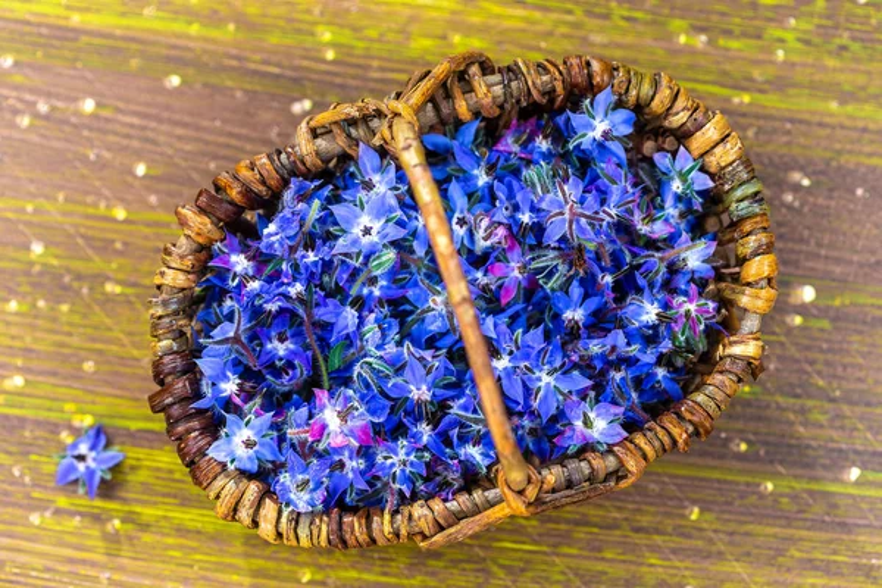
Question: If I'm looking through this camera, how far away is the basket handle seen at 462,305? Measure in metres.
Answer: Close to 0.317 m.

